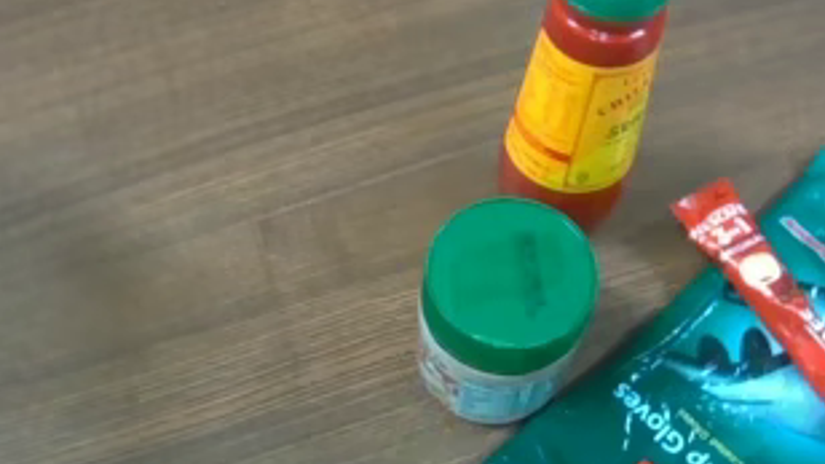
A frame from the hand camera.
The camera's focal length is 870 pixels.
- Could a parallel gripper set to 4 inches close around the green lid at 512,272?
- yes
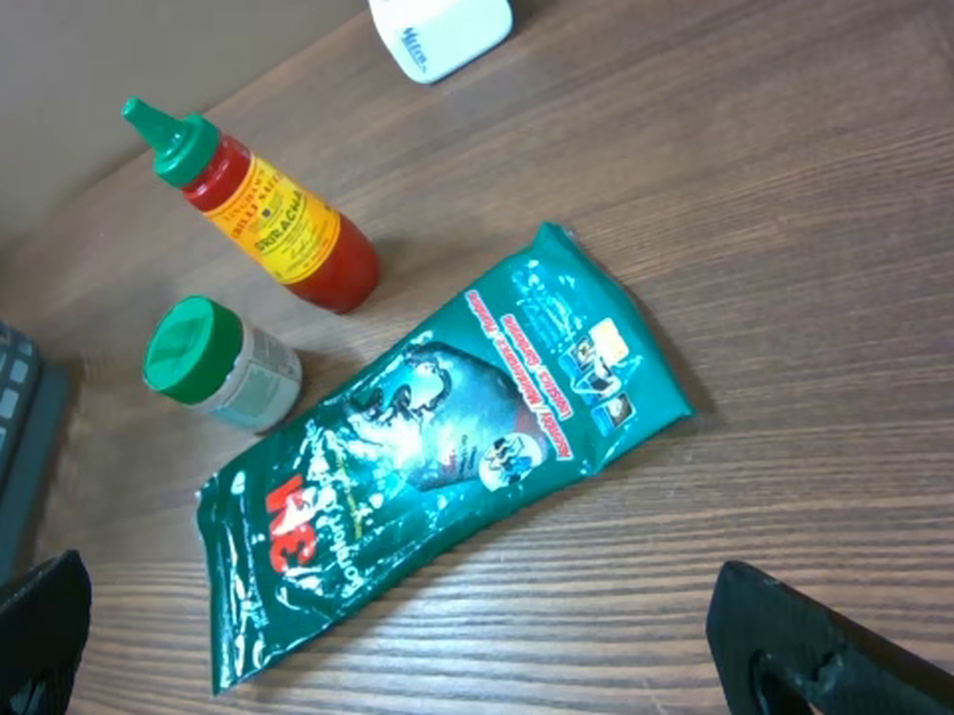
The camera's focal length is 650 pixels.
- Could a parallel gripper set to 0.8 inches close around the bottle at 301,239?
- no
